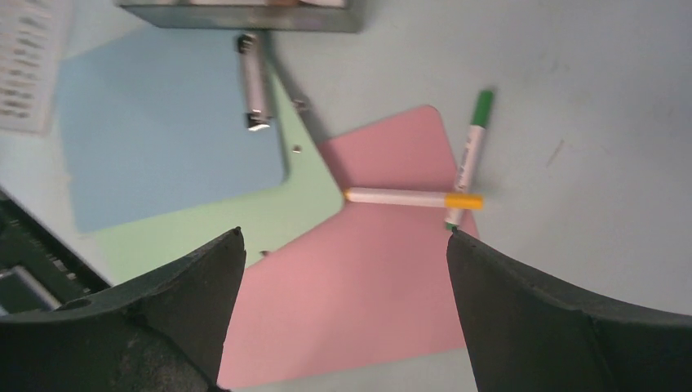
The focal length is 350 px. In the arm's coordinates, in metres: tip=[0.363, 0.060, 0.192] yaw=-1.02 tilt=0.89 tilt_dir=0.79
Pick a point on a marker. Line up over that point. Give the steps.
Marker: pixel (359, 195)
Where the gripper would land: (401, 207)
Error right in the picture ~ -0.037 m
Error up in the picture ~ 0.011 m
Picture right, in the arm's axes = (cos(yaw), sin(yaw)) = (cos(-1.02), sin(-1.02)) = (0.523, -0.852)
Picture up, in the arm's axes = (-sin(yaw), cos(yaw)) = (0.852, 0.523)
Move = error right * picture right + error up * picture up = -0.037 * (0.523, -0.852) + 0.011 * (0.852, 0.523) = (-0.010, 0.037) m
Target = tip + move = (0.363, 0.060) + (-0.010, 0.037) = (0.353, 0.097) m
Distance to move = sqrt((-0.010)**2 + 0.037**2) = 0.038 m
Lined up already (within 0.02 m)? 0.038 >= 0.02, so no
